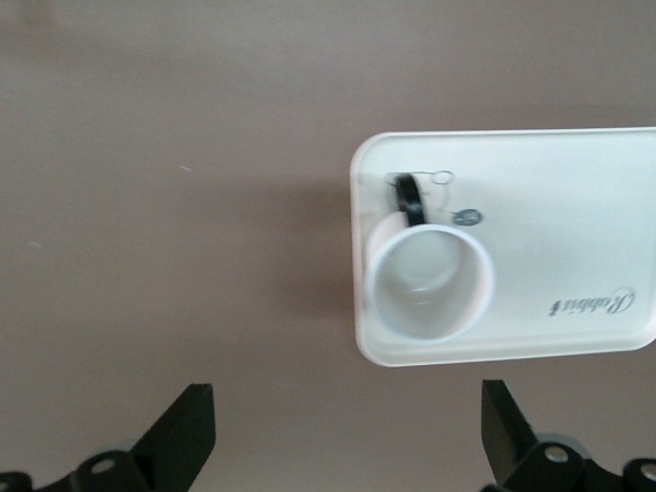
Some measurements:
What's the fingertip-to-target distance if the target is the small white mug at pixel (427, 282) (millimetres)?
about 262 millimetres
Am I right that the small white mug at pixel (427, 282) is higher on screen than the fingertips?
yes
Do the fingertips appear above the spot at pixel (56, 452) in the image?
yes
